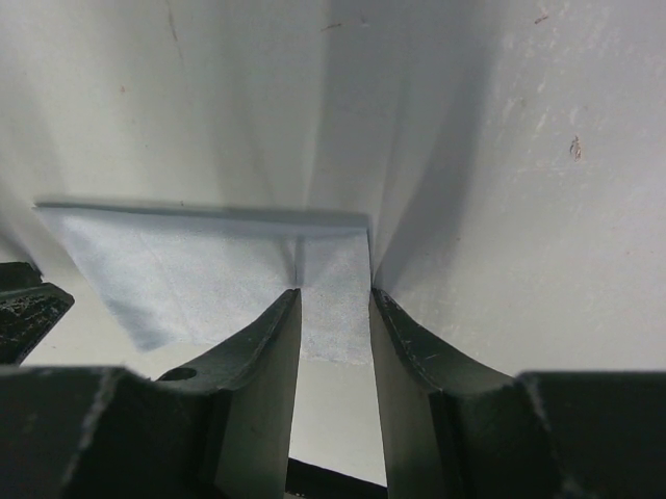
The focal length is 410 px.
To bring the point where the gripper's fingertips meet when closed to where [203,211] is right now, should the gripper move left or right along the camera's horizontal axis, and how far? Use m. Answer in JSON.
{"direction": "left", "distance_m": 0.047}

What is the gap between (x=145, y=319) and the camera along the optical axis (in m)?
0.19

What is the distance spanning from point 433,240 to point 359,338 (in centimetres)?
5.6

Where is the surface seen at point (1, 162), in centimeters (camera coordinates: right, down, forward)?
(-13.1, -3.5, 15.7)

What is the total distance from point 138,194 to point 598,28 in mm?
147

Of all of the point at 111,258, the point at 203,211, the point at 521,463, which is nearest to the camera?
the point at 521,463

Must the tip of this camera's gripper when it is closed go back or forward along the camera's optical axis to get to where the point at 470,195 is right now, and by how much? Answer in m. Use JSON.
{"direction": "back", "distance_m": 0.030}

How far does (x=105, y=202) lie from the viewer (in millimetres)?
155

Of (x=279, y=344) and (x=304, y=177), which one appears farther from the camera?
(x=304, y=177)

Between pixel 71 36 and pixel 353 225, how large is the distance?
4.03 inches

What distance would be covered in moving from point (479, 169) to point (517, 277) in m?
0.04

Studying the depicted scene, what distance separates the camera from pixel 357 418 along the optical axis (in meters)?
0.20

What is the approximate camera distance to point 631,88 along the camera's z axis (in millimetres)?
95

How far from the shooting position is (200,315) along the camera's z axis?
18.1cm

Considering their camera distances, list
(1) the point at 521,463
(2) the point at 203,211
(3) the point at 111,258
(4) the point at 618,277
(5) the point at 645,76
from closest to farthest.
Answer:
1. (1) the point at 521,463
2. (5) the point at 645,76
3. (4) the point at 618,277
4. (2) the point at 203,211
5. (3) the point at 111,258

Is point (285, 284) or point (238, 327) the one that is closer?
point (285, 284)

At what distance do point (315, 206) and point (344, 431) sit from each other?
0.13 m

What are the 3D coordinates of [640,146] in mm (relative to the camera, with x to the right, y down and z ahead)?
(76, -27, 101)

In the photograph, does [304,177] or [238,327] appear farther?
[238,327]

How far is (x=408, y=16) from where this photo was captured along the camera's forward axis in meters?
0.10

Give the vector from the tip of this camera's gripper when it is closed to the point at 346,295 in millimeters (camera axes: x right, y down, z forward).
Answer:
(4, 0, 4)

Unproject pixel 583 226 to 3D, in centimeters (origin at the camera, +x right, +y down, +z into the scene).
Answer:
(7.1, -0.8, 11.6)

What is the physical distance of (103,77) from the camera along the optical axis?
0.411 feet

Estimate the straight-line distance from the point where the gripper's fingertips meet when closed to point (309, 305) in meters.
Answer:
0.01

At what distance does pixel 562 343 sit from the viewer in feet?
0.47

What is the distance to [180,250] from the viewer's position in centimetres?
16.0

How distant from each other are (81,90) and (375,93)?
96 mm
